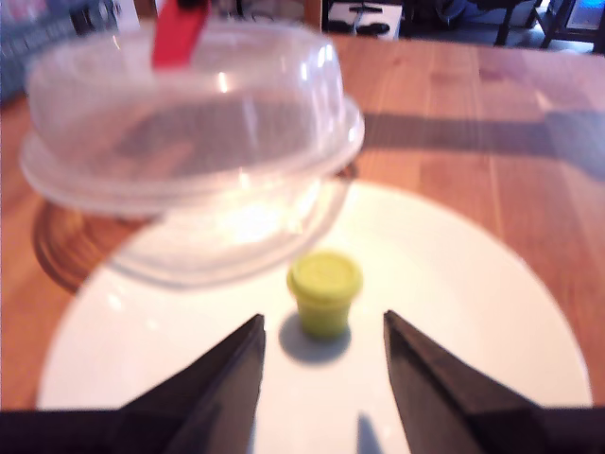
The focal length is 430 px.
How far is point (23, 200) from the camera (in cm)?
27.4
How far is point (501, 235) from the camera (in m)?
0.249
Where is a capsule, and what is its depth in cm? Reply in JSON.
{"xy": [324, 292], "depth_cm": 16.5}
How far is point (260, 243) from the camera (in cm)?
22.9
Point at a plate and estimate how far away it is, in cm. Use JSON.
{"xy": [455, 302], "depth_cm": 19.8}
